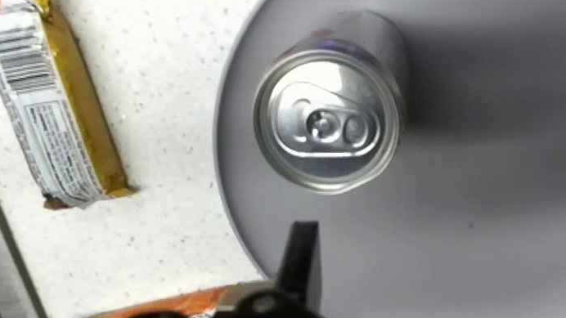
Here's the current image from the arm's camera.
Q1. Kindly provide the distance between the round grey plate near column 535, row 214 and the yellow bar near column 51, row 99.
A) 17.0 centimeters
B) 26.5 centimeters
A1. B

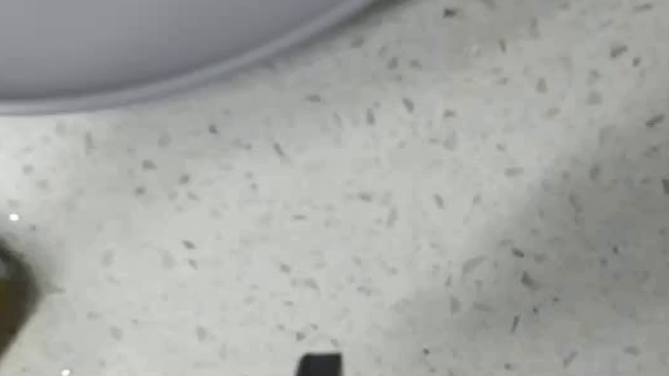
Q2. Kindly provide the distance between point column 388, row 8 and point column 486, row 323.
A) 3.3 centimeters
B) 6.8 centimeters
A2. B

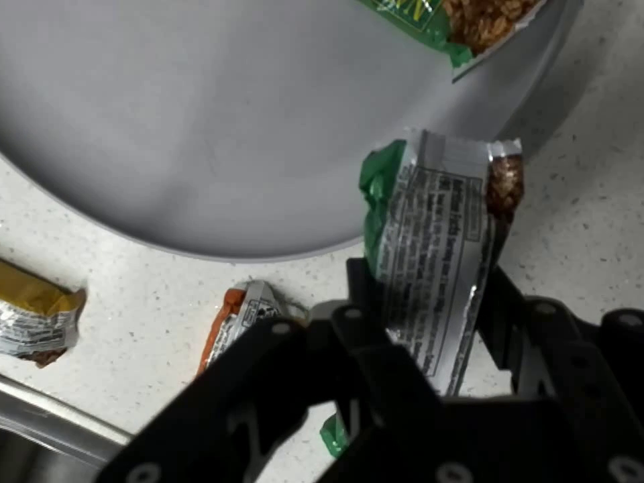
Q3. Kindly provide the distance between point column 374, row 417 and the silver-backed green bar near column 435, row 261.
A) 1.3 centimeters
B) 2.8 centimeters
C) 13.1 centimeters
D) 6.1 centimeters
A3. D

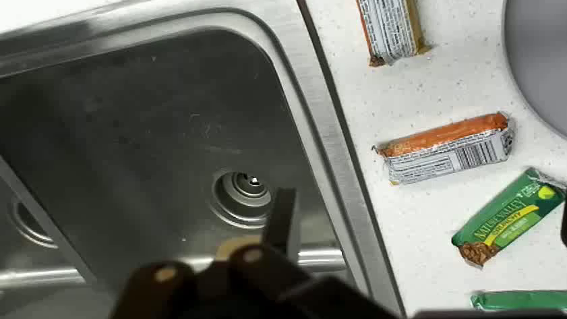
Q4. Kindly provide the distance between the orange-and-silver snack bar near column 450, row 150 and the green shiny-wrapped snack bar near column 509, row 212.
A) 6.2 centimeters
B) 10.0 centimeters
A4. B

